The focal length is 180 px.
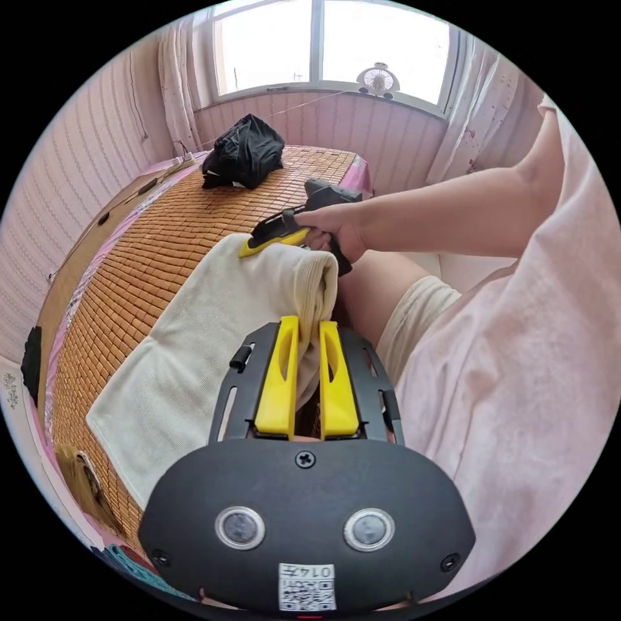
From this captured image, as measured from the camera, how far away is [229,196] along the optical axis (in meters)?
0.504

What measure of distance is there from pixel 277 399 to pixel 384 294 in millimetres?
238

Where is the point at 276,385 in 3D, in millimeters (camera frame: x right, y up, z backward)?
(-15, -30, -75)

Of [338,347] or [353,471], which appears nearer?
[353,471]

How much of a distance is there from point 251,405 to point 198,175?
1.045 m

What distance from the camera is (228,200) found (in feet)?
1.611

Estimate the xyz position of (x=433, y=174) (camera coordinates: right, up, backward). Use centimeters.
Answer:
(89.0, 103.8, -90.2)

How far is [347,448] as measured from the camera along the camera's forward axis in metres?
0.048

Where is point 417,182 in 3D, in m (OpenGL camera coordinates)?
(0.855, 1.082, -1.089)

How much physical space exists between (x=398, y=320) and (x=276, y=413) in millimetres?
211

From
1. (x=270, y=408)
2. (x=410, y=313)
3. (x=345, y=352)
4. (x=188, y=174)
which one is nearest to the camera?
(x=270, y=408)

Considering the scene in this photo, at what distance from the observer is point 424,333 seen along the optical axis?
18.8cm

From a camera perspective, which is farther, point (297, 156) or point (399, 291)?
point (297, 156)

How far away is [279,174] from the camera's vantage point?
56.5 cm

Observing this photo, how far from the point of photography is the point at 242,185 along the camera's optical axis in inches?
20.46

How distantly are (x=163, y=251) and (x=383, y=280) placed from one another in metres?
0.575

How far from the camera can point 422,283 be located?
0.235 m

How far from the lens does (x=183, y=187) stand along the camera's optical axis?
57.4 centimetres

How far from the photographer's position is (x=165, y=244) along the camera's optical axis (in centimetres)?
41.5

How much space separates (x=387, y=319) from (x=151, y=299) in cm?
50.9

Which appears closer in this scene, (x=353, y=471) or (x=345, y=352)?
(x=353, y=471)

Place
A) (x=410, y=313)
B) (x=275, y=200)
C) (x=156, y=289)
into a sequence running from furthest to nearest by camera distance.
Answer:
(x=275, y=200), (x=156, y=289), (x=410, y=313)

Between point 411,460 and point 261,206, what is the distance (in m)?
0.592
